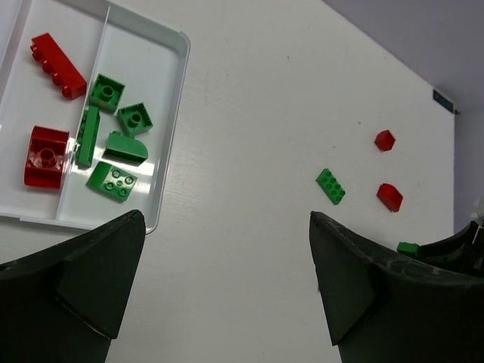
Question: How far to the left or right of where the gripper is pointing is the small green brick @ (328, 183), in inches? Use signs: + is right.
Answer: 6.7

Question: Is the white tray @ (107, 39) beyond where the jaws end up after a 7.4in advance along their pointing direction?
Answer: yes

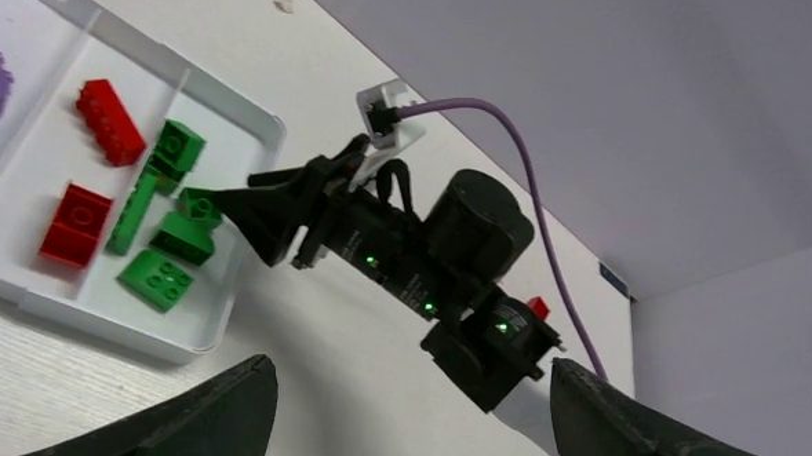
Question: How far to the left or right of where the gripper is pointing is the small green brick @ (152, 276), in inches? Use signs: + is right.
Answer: -8.8

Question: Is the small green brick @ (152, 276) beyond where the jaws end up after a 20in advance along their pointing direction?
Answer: no

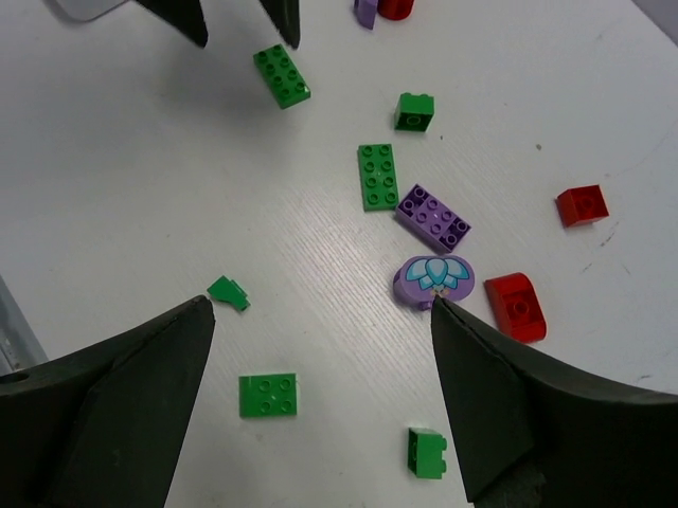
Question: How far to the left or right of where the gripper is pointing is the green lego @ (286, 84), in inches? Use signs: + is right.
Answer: -1.9

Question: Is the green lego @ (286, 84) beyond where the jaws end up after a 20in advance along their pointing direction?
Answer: no

